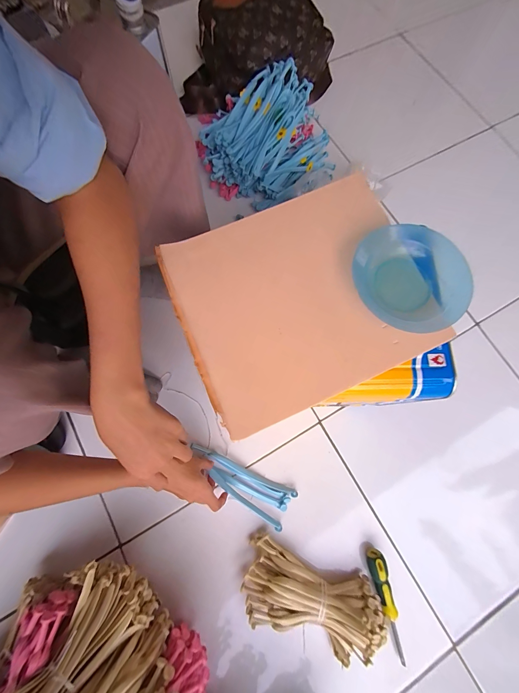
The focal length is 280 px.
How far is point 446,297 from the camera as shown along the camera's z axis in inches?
12.69

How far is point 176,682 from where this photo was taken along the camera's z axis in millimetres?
341

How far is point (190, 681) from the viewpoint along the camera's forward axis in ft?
1.136

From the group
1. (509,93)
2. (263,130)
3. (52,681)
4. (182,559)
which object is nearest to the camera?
(52,681)

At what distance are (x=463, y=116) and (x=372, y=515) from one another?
1084 millimetres

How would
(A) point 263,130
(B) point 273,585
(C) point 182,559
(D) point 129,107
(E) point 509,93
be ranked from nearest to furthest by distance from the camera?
(D) point 129,107, (B) point 273,585, (C) point 182,559, (A) point 263,130, (E) point 509,93

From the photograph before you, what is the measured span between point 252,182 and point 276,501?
2.095ft

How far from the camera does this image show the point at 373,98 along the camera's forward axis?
0.918 meters

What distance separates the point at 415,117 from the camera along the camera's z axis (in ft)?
2.995

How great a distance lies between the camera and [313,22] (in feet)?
1.882

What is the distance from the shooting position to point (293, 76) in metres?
0.527

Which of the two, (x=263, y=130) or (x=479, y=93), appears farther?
(x=479, y=93)

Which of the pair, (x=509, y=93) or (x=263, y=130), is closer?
(x=263, y=130)

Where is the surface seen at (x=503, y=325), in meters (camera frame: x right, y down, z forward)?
(1.101, -0.095, 1.265)

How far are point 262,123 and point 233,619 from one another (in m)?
1.000

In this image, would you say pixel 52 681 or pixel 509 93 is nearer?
pixel 52 681

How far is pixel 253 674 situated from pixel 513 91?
1.848 metres

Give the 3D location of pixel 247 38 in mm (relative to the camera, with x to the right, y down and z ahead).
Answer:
(-25, -631, 574)

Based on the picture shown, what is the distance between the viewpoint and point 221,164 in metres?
0.595

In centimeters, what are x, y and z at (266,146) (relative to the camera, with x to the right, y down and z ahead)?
(1.5, -40.5, 56.7)

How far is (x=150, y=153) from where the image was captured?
281 mm

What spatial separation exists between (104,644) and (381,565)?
39.6cm

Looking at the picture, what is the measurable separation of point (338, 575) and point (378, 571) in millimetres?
66
